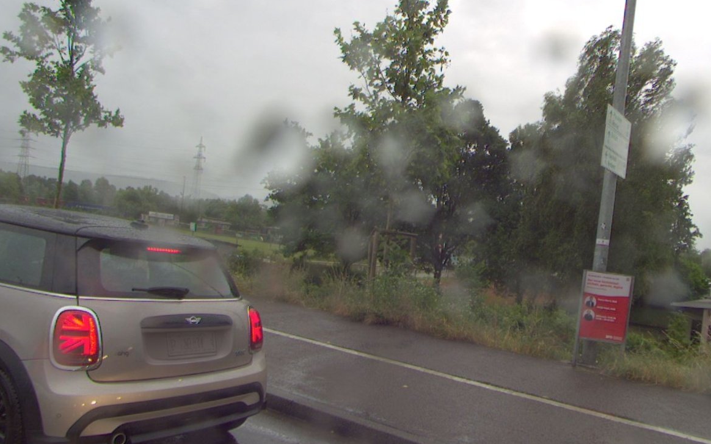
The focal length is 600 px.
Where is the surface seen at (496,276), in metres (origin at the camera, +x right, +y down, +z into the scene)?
(9.17, 3.38, 38.01)

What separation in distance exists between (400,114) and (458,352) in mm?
4371

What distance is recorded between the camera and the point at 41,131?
1790 centimetres

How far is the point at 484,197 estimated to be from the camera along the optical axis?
38.9 metres

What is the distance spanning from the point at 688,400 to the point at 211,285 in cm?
548

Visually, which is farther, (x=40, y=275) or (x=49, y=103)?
(x=49, y=103)

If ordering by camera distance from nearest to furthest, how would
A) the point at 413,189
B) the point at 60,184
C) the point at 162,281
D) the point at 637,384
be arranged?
the point at 162,281 → the point at 637,384 → the point at 60,184 → the point at 413,189

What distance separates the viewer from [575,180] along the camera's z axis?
35347 mm

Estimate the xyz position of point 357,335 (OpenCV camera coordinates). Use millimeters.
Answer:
(39, 1524, 8426)

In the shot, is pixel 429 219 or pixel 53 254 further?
pixel 429 219

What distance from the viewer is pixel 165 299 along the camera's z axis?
12.2 ft

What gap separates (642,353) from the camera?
8.71 meters

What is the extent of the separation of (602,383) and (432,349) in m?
2.19

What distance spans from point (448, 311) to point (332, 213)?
32.7 m

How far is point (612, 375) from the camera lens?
7.22m

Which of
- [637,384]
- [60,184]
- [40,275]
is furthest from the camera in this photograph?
[60,184]

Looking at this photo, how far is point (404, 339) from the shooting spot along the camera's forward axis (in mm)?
8403

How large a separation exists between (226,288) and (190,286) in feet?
0.73

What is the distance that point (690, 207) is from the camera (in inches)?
1995

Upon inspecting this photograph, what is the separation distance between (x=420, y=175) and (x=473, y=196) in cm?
2970

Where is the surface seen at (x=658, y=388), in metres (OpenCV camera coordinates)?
(3.65, 1.93, 6.82)

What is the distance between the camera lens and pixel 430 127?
10994mm

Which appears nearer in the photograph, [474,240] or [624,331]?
[624,331]
